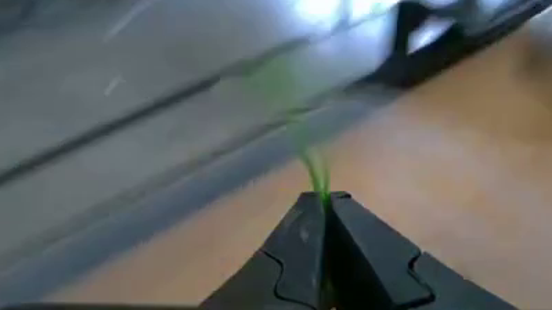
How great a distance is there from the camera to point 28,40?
225.9 centimetres

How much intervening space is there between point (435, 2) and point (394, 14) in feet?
0.117

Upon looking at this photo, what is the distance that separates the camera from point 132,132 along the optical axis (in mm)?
1660

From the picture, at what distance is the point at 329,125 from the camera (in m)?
0.318

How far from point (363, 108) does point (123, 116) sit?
1546mm

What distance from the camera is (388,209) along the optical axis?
0.879 feet

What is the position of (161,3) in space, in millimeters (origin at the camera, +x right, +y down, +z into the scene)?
(-646, -852, 2467)

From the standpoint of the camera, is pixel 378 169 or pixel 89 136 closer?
pixel 378 169

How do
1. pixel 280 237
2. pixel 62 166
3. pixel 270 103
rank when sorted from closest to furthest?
pixel 280 237 → pixel 62 166 → pixel 270 103

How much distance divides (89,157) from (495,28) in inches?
57.86

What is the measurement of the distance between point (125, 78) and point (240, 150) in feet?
5.879

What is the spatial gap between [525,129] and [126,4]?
254.5cm

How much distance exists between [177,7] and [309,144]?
2.314m

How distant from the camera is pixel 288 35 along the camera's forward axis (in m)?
2.098

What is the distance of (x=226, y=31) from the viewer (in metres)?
2.170

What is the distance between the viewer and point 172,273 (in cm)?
24.8

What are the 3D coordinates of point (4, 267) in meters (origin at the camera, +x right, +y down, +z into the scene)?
(-0.150, 0.062, 0.247)

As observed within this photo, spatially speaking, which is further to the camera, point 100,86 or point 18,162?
point 100,86

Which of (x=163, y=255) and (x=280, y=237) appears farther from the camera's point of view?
(x=163, y=255)

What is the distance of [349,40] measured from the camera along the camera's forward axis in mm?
2006

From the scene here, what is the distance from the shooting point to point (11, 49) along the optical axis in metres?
2.208

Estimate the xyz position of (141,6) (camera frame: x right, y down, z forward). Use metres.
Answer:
(-0.752, -0.833, 2.455)

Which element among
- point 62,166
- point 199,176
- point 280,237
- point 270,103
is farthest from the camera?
point 270,103
